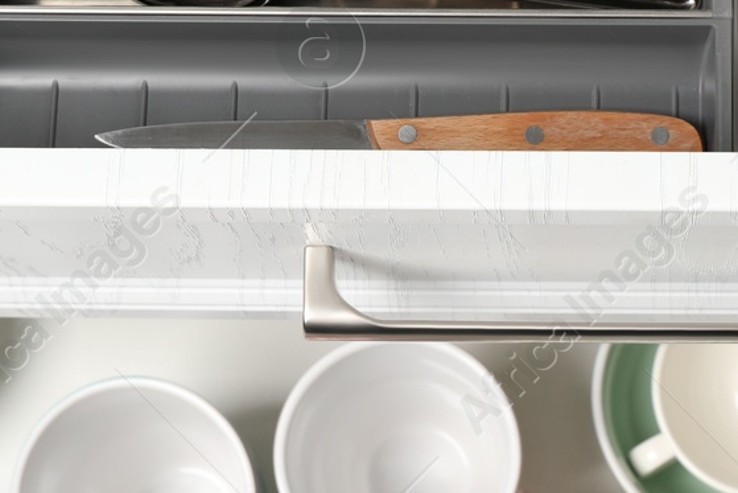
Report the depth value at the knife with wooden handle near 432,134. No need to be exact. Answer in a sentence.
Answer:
Seen from the camera, the knife with wooden handle near 432,134 lies at a depth of 47 centimetres.
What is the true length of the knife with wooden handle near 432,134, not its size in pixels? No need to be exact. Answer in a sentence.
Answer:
Based on the photo, the length of the knife with wooden handle near 432,134 is estimated at 19 centimetres.
